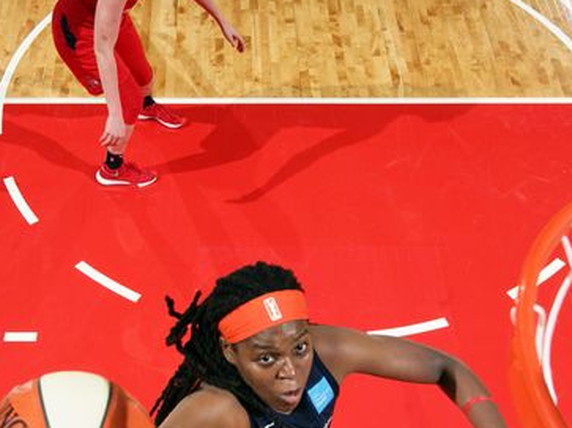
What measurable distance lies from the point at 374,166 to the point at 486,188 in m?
0.65

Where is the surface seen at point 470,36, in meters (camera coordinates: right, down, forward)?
(1.28, -1.23, 7.00)

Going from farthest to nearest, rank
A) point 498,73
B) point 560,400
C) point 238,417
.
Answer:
1. point 498,73
2. point 560,400
3. point 238,417

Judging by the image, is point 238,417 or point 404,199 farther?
point 404,199

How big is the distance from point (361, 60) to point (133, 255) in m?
2.33

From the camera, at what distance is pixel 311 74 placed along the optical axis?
21.6ft

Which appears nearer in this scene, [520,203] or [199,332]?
[199,332]

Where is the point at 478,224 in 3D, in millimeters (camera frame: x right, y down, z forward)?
(1062, 57, 5582)

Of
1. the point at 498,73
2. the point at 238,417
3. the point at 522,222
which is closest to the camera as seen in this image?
the point at 238,417

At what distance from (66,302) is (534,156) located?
289 centimetres

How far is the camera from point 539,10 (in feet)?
23.8

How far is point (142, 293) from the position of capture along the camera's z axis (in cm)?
510

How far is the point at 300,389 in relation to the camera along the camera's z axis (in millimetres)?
2785

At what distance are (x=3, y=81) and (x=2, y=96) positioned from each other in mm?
187

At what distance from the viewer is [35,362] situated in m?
4.77

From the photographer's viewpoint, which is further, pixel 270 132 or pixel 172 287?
pixel 270 132

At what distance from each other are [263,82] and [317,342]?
145 inches

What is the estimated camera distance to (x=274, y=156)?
5938 mm

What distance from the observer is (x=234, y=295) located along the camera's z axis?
9.42 ft

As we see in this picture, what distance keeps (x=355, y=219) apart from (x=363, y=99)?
3.70ft

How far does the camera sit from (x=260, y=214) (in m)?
5.57

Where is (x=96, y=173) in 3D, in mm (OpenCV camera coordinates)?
(-1099, -234, 5712)

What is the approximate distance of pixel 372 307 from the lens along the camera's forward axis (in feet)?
16.7
